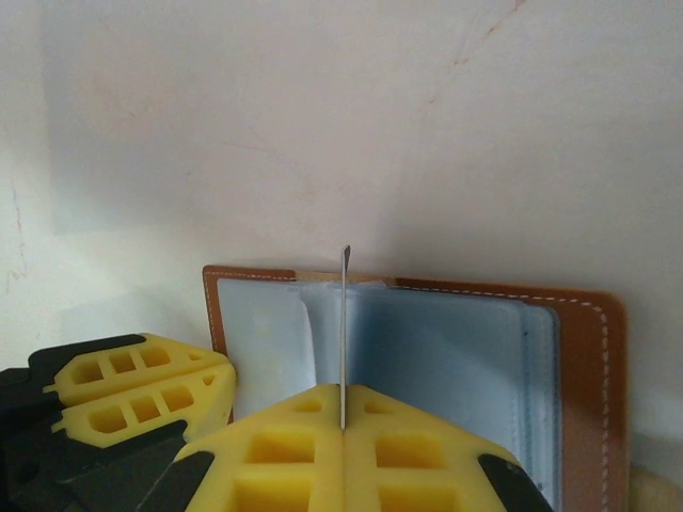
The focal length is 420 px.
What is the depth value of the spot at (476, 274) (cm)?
About 11.6 cm.
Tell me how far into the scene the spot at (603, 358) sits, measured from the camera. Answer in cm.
About 9.6 cm.
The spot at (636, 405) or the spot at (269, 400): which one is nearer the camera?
The spot at (636, 405).
